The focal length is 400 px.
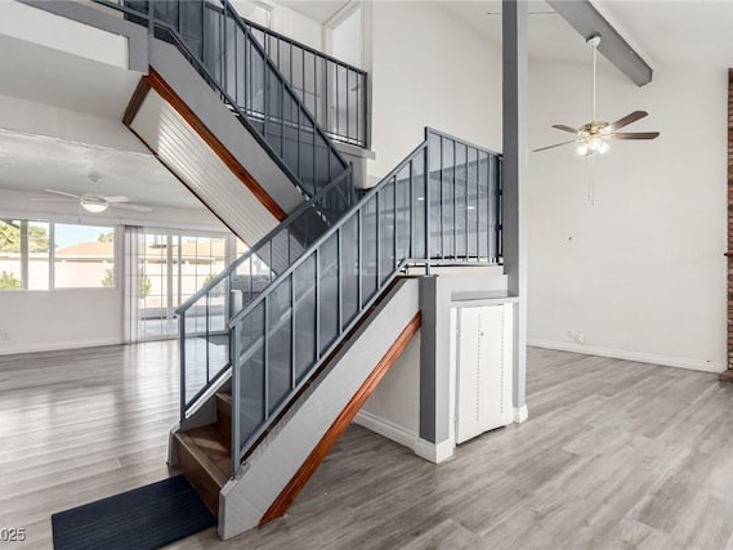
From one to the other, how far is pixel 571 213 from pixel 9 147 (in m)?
7.81

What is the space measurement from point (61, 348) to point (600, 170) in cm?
977

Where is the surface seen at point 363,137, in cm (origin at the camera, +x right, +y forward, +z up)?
(-4, 544, 187)

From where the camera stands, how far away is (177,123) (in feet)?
10.8

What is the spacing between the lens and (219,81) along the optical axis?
3353 mm

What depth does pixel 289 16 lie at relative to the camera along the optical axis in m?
6.21

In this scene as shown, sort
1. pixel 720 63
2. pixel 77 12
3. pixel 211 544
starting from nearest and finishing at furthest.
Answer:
pixel 211 544 → pixel 77 12 → pixel 720 63

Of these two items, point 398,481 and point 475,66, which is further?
point 475,66

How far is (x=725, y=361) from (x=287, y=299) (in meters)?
6.27

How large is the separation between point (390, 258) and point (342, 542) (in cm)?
179

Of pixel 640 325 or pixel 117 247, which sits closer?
pixel 640 325

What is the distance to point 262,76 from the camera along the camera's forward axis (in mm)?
3601

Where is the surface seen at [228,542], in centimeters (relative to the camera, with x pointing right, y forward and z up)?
(-72, 208, -139)

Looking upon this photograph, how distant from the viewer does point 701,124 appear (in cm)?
562

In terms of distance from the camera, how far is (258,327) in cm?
225

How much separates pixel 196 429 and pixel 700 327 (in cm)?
657

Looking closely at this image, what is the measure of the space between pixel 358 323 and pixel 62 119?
3.04 m

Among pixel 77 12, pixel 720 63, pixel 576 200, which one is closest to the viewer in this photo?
pixel 77 12

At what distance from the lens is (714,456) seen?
120 inches

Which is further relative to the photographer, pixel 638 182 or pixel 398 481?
pixel 638 182

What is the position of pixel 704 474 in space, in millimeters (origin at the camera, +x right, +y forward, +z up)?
(2318, 2764, -1372)

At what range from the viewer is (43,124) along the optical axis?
328 centimetres

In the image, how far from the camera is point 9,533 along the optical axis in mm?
2148
